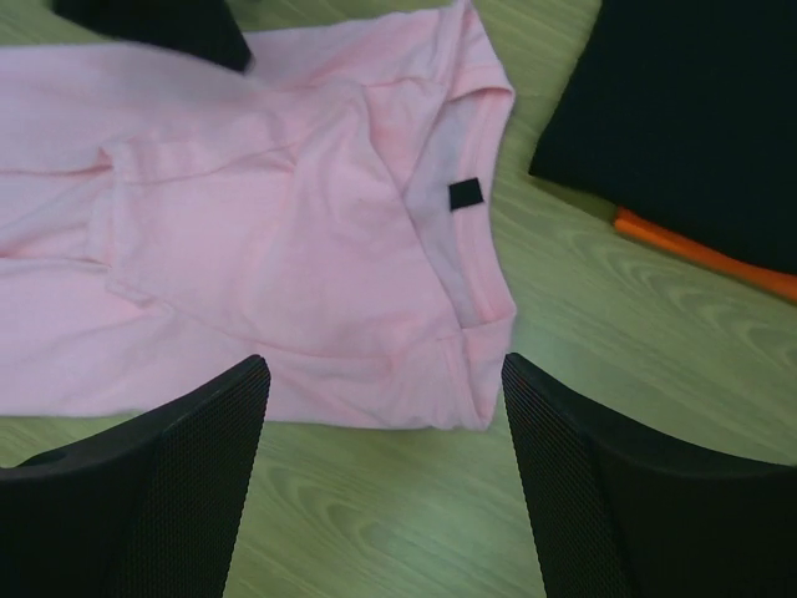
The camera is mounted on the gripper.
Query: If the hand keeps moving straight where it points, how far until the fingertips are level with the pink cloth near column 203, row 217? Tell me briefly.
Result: 6.1 inches along the approach axis.
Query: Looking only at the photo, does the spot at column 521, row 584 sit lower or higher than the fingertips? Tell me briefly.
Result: The spot at column 521, row 584 is lower in the photo.
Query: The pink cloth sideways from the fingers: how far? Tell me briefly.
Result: 4.6 inches to the left, approximately.
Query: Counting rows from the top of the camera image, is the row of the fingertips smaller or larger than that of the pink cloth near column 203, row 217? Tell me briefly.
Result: The row number is larger for the fingertips.
